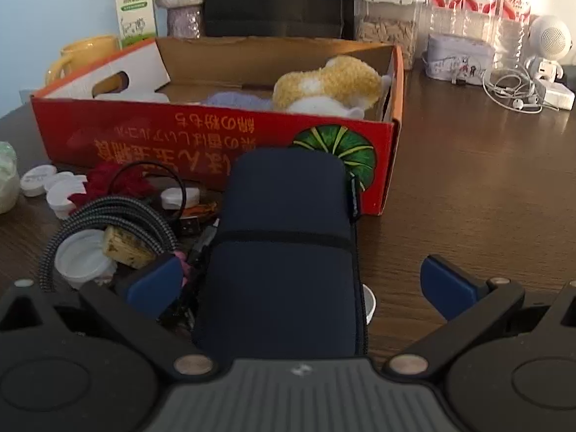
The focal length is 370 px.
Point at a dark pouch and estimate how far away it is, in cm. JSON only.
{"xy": [281, 292], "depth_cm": 14.4}
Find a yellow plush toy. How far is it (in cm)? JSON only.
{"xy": [344, 87], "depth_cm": 30.8}
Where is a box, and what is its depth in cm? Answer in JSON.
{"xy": [84, 130], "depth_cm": 27.1}
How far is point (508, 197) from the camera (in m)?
0.268
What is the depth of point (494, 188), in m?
0.279
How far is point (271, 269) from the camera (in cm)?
15.3
